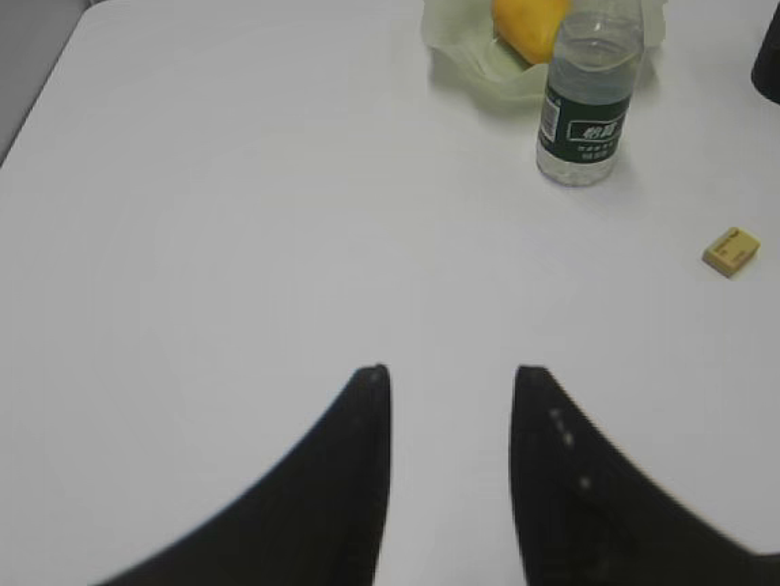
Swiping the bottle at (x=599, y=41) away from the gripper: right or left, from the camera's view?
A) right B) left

A

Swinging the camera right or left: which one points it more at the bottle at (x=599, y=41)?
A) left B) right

B

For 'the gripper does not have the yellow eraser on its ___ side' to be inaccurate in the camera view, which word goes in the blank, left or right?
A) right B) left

A

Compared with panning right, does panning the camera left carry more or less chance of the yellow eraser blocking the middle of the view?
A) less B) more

A

